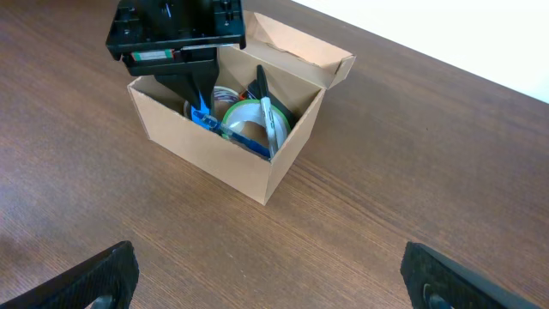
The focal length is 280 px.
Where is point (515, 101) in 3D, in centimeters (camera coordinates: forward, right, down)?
(52.5, 46.3, -9.8)

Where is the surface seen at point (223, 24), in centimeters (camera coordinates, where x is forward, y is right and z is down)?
(21.6, -3.8, -10.0)

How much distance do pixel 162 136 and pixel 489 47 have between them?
0.60 metres

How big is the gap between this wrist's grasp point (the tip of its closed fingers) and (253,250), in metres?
0.25

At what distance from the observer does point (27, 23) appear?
515mm

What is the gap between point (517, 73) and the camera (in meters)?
0.53

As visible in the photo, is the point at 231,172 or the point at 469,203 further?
the point at 469,203

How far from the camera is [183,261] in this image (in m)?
0.31

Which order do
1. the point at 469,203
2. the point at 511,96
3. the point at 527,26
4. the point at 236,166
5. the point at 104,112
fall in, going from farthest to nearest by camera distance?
the point at 511,96
the point at 527,26
the point at 104,112
the point at 469,203
the point at 236,166

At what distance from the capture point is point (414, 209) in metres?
0.38

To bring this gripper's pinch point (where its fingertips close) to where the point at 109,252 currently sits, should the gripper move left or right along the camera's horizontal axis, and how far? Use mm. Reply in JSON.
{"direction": "left", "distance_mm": 47}

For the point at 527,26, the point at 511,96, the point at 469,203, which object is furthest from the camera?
the point at 511,96

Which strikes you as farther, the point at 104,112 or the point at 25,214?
the point at 104,112

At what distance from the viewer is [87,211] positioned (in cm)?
33.3

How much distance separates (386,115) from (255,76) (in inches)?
9.24

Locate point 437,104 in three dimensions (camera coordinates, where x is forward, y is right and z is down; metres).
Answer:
(0.499, 0.300, -0.089)

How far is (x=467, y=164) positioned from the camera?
0.43m

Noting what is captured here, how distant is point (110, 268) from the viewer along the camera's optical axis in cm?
7.9

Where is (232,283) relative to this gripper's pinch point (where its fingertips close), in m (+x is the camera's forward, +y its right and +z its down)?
(0.210, -0.044, 0.108)

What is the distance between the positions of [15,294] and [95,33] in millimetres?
444

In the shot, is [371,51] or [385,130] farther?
[371,51]

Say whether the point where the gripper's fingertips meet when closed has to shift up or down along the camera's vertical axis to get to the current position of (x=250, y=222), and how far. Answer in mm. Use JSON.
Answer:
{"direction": "down", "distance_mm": 51}

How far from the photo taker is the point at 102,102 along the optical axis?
0.43 meters

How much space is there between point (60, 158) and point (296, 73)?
33.4cm

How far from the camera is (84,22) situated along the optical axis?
533 millimetres

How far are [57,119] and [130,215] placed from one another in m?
0.20
